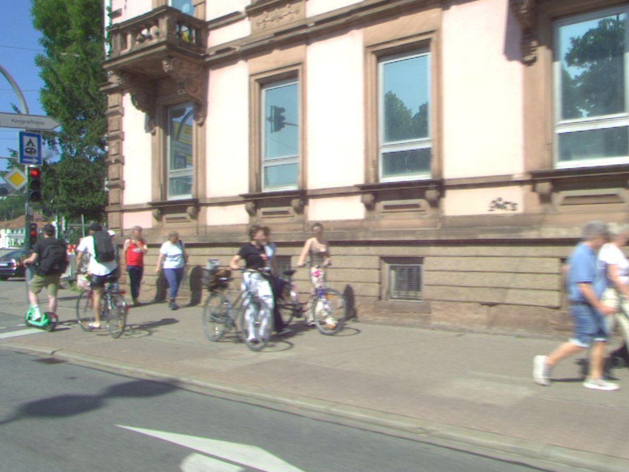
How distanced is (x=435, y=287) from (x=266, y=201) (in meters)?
4.34

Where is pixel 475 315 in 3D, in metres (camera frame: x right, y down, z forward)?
(2.64, 1.25, 8.70)

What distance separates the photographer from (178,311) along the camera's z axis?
39.7 ft

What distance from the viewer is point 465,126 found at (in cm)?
890

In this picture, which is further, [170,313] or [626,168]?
[170,313]

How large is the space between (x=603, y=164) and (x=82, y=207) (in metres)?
18.1

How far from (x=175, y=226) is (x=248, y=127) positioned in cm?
320

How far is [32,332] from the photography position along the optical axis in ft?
33.0

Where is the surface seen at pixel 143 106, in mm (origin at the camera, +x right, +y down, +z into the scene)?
(-4093, -3035, 13983)

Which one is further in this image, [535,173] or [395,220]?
[395,220]

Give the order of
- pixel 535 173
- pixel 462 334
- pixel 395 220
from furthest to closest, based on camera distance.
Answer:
pixel 395 220, pixel 462 334, pixel 535 173

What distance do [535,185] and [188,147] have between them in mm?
12062

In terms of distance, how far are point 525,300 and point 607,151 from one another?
253 centimetres

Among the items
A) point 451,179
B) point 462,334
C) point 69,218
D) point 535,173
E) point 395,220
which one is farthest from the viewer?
point 69,218

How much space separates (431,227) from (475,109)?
2.03 metres

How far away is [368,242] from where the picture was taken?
32.9 ft

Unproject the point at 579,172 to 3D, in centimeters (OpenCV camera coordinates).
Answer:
(383, -89, 749)

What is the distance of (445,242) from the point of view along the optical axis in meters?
9.03

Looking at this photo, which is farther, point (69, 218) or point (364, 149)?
point (69, 218)

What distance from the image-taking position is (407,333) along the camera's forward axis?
341 inches

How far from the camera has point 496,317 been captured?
27.7ft

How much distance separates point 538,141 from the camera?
807 centimetres

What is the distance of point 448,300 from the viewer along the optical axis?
29.5 ft
